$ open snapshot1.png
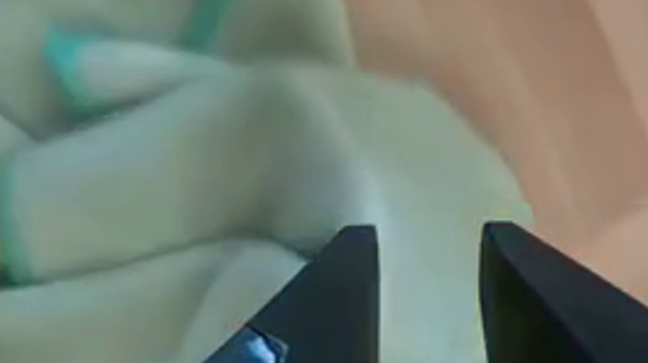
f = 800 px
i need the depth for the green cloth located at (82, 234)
23.2 centimeters
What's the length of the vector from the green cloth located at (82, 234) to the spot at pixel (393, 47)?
10.4 centimeters
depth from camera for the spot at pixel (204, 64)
21.8 centimeters
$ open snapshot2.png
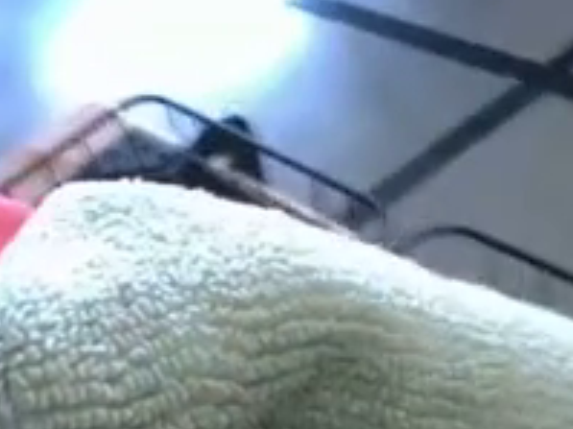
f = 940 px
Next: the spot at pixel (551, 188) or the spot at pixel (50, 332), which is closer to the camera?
the spot at pixel (50, 332)
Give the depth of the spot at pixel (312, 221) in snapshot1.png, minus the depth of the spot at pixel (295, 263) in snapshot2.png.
9.0 centimeters
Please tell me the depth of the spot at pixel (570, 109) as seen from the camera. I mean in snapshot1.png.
24.4 centimeters
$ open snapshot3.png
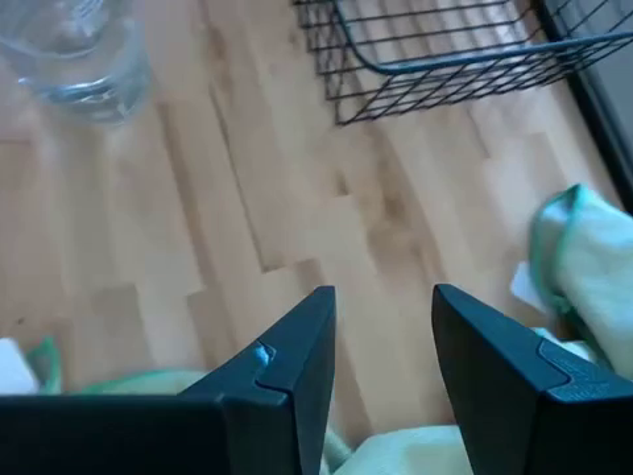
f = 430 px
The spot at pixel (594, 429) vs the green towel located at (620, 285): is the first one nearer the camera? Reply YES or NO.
YES
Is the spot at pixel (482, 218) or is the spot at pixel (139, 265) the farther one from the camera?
the spot at pixel (482, 218)
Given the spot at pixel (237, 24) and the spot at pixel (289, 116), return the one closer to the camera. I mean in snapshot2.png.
the spot at pixel (289, 116)
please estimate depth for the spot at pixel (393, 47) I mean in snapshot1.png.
23.3 centimeters
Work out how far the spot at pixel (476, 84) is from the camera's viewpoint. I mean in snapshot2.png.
208.8 centimeters
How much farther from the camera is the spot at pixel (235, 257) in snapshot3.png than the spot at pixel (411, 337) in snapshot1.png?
13.5 centimeters
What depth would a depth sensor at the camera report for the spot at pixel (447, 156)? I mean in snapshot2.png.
193.4 centimeters
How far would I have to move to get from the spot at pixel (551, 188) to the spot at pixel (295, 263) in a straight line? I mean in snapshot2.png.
175.9 centimeters
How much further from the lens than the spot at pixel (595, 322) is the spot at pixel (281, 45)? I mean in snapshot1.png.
13.9 centimeters
